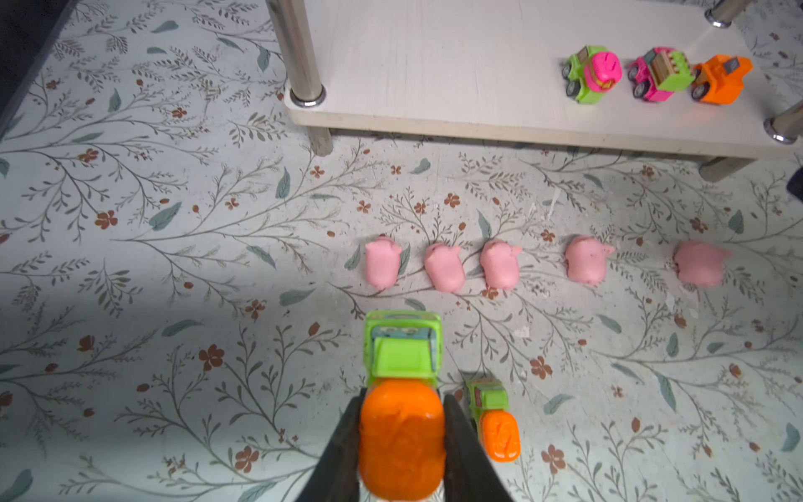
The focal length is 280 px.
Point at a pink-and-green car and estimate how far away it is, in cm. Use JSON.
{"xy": [592, 68], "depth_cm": 24.6}
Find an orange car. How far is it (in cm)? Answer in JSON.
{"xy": [717, 86], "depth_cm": 26.8}
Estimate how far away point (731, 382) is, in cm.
25.7
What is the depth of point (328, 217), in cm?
28.0
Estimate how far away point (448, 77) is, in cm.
26.8
